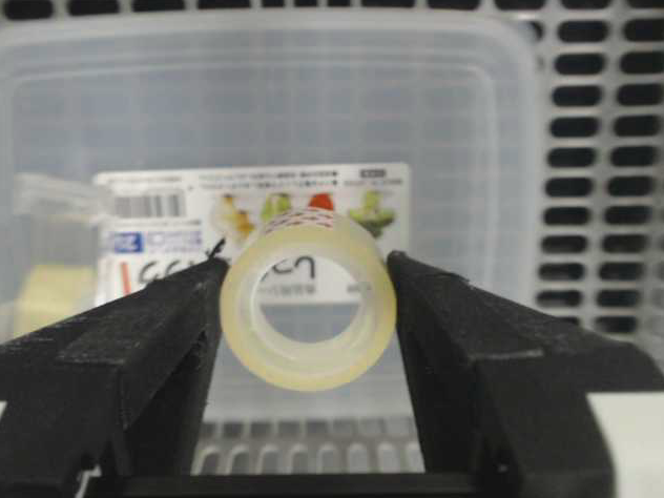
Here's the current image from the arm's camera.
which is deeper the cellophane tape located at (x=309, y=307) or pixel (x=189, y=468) It's the cellophane tape located at (x=309, y=307).
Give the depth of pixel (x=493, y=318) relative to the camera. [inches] Roughly 4.3 inches.
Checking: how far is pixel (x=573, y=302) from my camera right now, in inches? I'd say 13.2 inches.
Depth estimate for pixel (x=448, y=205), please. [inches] It's about 9.7 inches away.
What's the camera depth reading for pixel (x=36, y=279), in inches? The depth is 8.8 inches.
